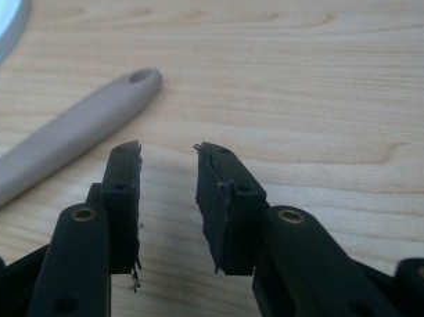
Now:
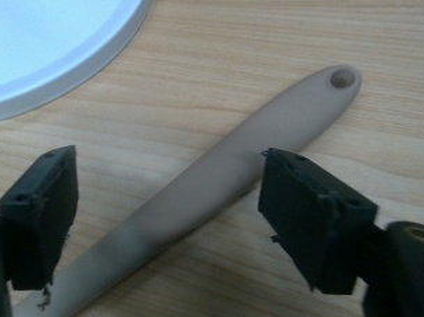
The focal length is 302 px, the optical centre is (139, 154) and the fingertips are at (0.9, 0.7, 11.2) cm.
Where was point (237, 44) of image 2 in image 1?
[84, 62]
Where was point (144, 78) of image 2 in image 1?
[3, 95]
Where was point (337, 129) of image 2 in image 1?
[148, 121]
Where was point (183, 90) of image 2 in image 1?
[33, 102]
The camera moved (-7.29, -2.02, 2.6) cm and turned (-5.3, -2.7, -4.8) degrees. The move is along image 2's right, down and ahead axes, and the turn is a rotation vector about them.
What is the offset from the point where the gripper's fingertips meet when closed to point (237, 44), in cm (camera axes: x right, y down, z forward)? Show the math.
In image 1: (84, 62)
Lens distortion: small
Corrected for the turn = (84, 62) rotated by (5.3, 2.7, 4.8) degrees = (106, 27)
Parallax in x = 106 − 237 = -131 px
Pixels from centre = 106 − 139 = -33 px
Depth = (focal length × move right − pixels from centre × move ahead) ÷ parallax = (302 × (-7.29) − (-33) × 2.6) ÷ (-131) = (-2201.58 − (-85.8)) ÷ (-131) = -2115.78 ÷ (-131) = 16.2 cm
Right of the camera = (x − centre x) × depth ÷ focal length = (237 − 139) × 16.2 ÷ 302 = 5.3 cm
Down from the camera = (y − centre y) × depth ÷ focal length = (44 − 154) × 16.2 ÷ 302 = -5.9 cm
From the fingertips = (right, down, depth) − fingertips = (5.3, -5.9, 16.2) − (0.9, 0.7, 11.2) = (4.4, -6.6, 5.0) cm
Between the fingers? no
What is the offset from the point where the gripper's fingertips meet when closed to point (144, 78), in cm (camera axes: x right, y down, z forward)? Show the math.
In image 1: (3, 95)
Lens distortion: small
Corrected for the turn = (3, 95) rotated by (5.3, 2.7, 4.8) degrees = (23, 56)
Parallax in x = 23 − 144 = -121 px
Pixels from centre = 23 − 139 = -116 px
Depth = (focal length × move right − pixels from centre × move ahead) ÷ parallax = (302 × (-7.29) − (-116) × 2.6) ÷ (-121) = (-2201.58 − (-301.6)) ÷ (-121) = -1899.98 ÷ (-121) = 15.7 cm
Right of the camera = (x − centre x) × depth ÷ focal length = (144 − 139) × 15.7 ÷ 302 = 0.3 cm
Down from the camera = (y − centre y) × depth ÷ focal length = (78 − 154) × 15.7 ÷ 302 = -4.0 cm
From the fingertips = (right, down, depth) − fingertips = (0.3, -4.0, 15.7) − (0.9, 0.7, 11.2) = (-0.6, -4.7, 4.5) cm
Between the fingers? no
